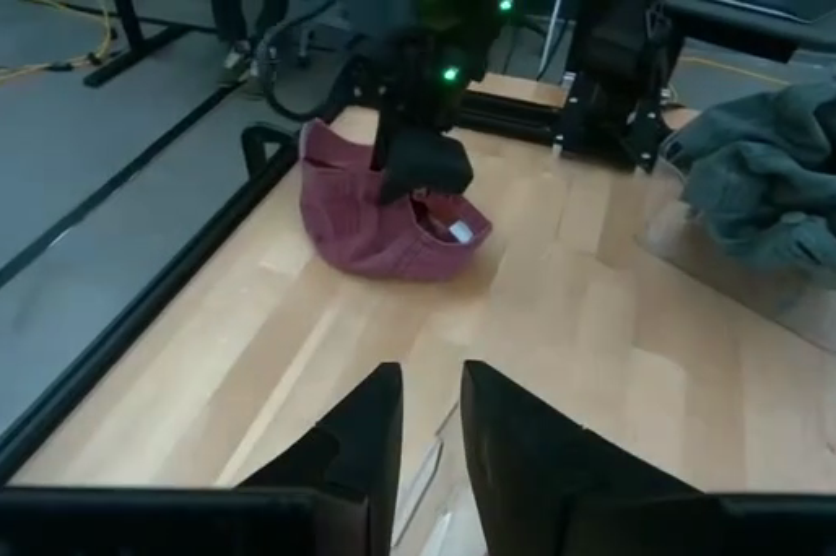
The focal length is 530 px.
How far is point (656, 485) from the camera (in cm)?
6.2
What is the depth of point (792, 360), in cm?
47.9
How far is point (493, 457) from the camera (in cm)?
8.4
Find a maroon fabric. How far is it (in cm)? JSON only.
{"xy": [378, 241], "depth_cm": 53.7}
